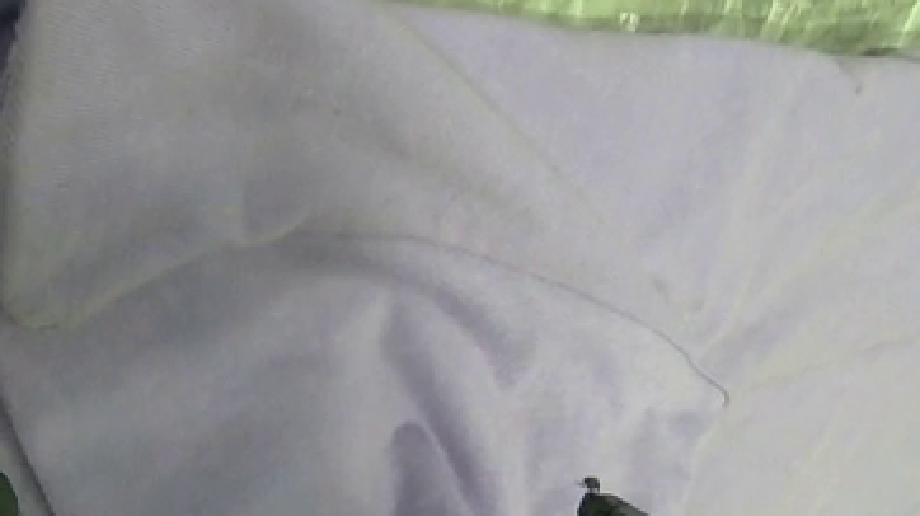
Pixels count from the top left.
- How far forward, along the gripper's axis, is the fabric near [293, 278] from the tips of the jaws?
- 6.4cm
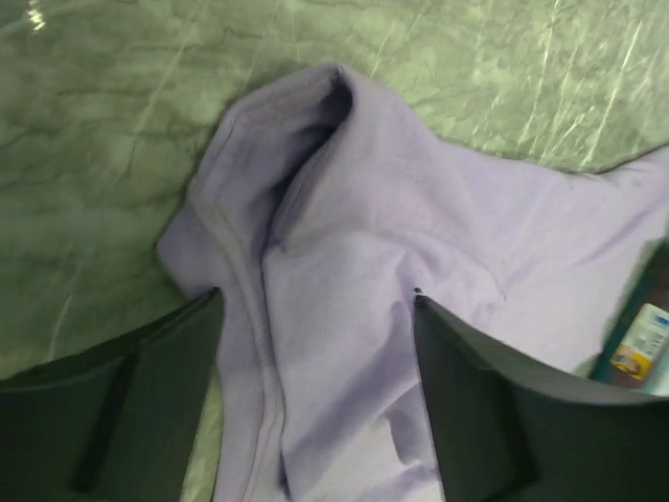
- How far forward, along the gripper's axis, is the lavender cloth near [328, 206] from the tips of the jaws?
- 2.4cm
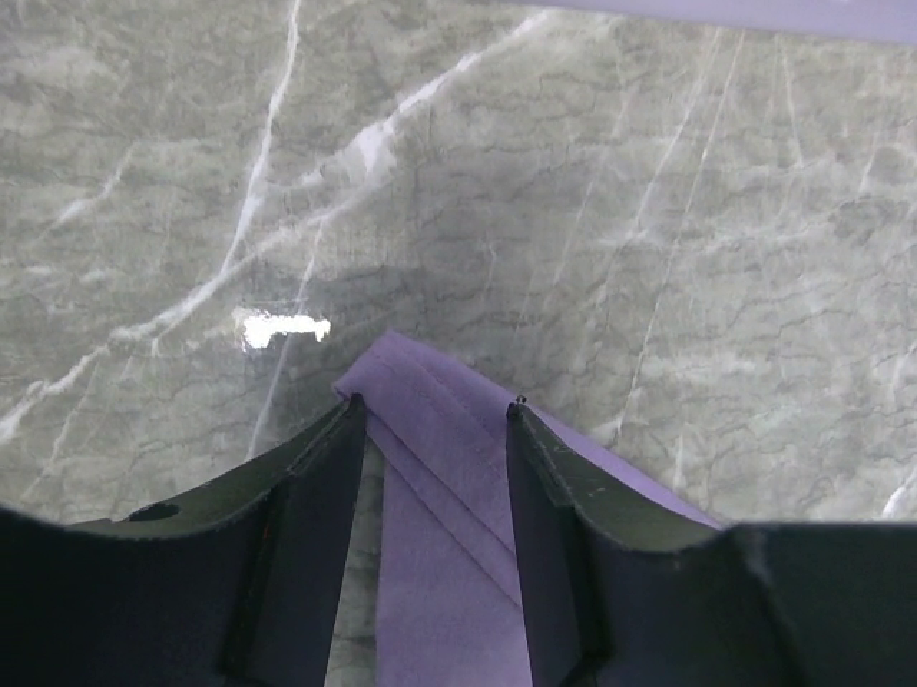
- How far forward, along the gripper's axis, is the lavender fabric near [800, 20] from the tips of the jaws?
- 10.1cm
